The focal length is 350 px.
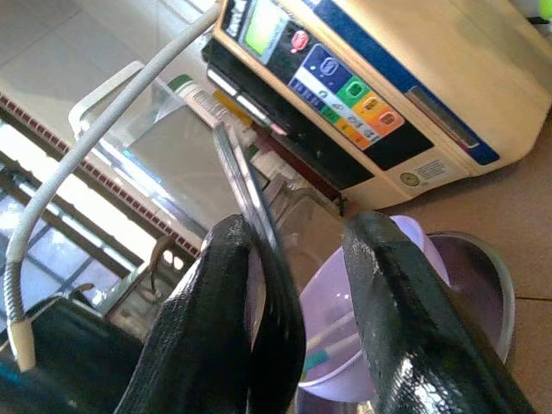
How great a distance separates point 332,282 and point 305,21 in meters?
0.221

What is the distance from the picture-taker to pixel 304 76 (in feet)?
1.049

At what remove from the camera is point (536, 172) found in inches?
10.47

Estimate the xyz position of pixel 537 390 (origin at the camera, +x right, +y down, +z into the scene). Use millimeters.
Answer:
(126, 91, 167)

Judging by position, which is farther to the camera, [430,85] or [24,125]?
[24,125]

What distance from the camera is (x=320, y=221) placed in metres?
0.391

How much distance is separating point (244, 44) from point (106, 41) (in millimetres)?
759

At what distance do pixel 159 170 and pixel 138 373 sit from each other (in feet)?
1.138

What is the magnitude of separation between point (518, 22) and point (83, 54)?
96.1cm

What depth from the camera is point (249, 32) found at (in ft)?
1.046

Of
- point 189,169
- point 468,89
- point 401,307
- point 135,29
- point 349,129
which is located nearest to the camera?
point 401,307

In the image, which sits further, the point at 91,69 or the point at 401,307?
the point at 91,69

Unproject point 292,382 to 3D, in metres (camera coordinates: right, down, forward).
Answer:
(0.003, 0.036, 0.068)

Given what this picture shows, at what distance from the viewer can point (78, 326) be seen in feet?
1.231

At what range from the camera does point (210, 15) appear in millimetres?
345

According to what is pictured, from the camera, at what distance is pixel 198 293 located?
63 mm

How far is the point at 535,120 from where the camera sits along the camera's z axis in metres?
0.262

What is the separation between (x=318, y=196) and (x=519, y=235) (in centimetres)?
21.3

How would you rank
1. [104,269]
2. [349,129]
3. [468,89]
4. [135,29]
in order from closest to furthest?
[468,89], [349,129], [135,29], [104,269]

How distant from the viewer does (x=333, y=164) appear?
405mm

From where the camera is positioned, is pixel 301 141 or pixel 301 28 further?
pixel 301 141

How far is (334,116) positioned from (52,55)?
893 millimetres

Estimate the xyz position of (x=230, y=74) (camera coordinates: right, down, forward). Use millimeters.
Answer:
(-53, -151, 408)
